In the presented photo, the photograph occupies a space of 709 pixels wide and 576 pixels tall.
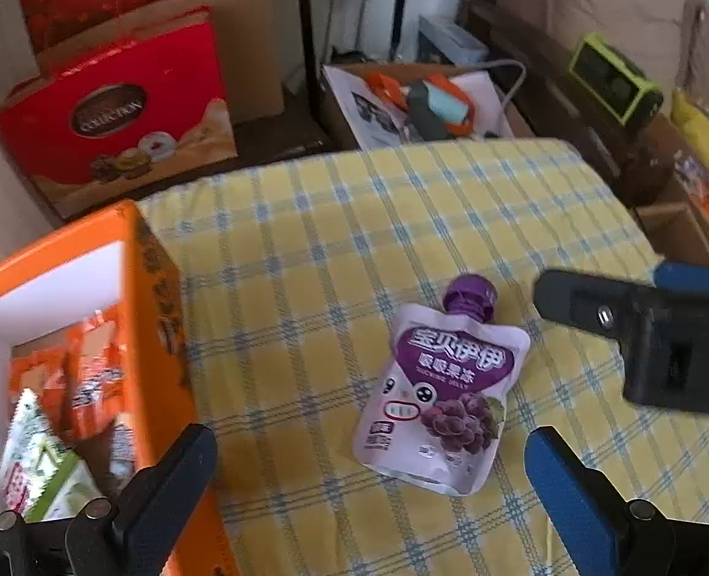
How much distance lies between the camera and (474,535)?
0.157 meters

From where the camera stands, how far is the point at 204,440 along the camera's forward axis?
0.099m

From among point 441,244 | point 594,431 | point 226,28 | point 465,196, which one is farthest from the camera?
point 226,28

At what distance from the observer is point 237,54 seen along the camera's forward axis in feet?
1.571

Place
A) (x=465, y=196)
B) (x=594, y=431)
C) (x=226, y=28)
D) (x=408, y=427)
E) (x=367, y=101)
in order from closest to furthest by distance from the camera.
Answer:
(x=408, y=427) < (x=594, y=431) < (x=465, y=196) < (x=226, y=28) < (x=367, y=101)

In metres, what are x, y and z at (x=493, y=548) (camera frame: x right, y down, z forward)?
(0.071, 0.133, 0.153)

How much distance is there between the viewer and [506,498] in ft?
0.547

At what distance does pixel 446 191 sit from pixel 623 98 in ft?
1.258

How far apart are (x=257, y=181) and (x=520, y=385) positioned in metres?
0.229

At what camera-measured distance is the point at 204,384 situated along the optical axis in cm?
19.6

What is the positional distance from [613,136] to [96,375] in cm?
61.9

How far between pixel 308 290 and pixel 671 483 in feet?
0.922

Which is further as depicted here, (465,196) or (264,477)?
(465,196)

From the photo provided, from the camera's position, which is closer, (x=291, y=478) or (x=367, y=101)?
(x=291, y=478)

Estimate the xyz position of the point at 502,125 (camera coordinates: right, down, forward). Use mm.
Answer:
(279, -318, 646)

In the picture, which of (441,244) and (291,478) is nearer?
(291,478)

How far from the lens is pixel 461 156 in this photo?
300 millimetres

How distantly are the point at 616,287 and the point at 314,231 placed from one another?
0.637 feet

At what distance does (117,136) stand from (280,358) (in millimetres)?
440

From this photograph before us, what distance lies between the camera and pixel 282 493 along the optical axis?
0.550ft

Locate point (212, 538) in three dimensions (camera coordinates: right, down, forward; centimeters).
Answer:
(-6.3, 10.5, 12.9)

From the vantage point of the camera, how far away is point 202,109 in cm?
45.5

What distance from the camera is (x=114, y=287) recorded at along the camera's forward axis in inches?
7.74
